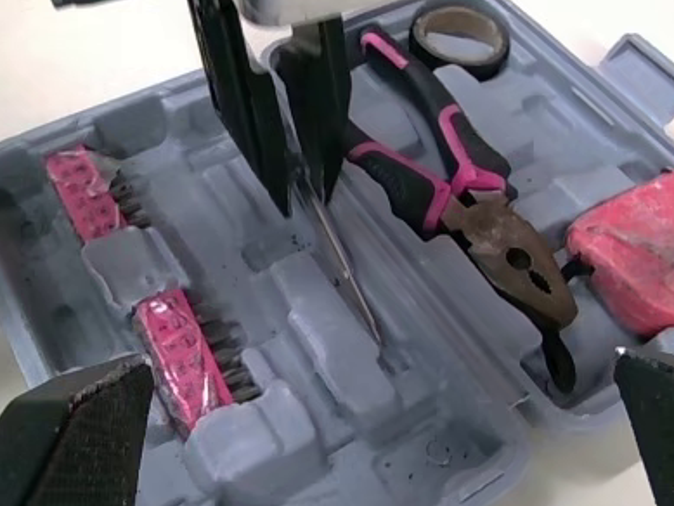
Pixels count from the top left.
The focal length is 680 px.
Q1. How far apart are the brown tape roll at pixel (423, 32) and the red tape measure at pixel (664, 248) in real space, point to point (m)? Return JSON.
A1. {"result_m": 0.142}

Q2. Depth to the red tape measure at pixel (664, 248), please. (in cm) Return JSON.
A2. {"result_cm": 23.8}

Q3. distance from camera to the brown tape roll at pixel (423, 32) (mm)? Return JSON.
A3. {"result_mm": 311}

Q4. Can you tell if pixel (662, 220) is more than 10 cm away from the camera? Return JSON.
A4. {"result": true}

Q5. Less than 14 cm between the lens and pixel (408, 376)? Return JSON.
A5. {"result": false}

